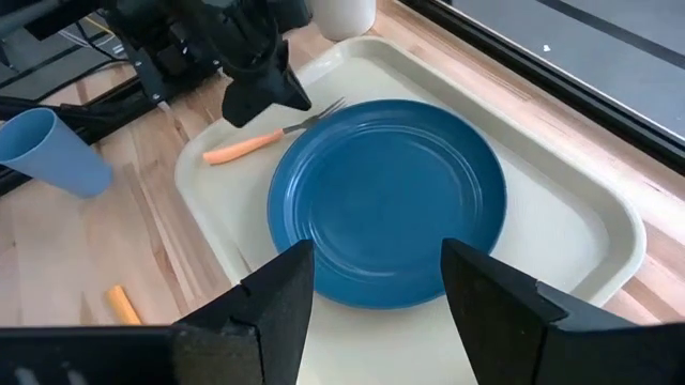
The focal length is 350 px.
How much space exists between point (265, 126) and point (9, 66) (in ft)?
9.53

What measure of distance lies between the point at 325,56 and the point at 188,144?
232 mm

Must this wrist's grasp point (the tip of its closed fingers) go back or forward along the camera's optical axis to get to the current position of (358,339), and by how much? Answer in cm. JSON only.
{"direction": "forward", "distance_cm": 21.7}

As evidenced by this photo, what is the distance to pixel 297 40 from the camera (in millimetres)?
572

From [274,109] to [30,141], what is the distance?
0.30 meters

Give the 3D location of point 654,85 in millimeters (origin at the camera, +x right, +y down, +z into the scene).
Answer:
(1241, -441, 1392)

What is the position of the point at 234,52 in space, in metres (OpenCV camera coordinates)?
(-0.107, -0.132, 0.323)

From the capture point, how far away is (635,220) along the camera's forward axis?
317 millimetres

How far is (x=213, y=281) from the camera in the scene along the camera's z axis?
1.250ft

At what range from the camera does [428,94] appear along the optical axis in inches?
18.05

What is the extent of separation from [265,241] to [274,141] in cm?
14.5

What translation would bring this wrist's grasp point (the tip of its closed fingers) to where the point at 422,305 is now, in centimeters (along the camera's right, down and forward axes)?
(6.0, 8.9, 22.2)

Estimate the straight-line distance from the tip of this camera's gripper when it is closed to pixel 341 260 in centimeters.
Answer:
25.4

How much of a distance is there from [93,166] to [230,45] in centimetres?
28.6

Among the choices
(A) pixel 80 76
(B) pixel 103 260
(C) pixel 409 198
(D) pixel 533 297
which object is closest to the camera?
(D) pixel 533 297

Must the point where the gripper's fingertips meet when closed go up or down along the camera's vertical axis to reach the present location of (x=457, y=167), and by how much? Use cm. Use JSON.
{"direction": "up", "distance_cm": 4.7}

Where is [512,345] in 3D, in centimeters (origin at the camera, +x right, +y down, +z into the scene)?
(3.2, 3.0, 6.8)

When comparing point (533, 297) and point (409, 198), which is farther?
point (409, 198)

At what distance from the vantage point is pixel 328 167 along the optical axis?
1.349 feet

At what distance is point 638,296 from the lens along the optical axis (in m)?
0.30

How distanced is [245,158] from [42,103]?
0.44 m

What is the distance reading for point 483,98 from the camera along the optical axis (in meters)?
0.44

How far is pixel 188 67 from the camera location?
54.4 cm

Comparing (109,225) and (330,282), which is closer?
(330,282)

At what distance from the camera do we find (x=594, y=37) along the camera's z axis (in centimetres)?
156.8

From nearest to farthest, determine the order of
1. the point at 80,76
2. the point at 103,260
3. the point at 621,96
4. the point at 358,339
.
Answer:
the point at 358,339 → the point at 103,260 → the point at 80,76 → the point at 621,96
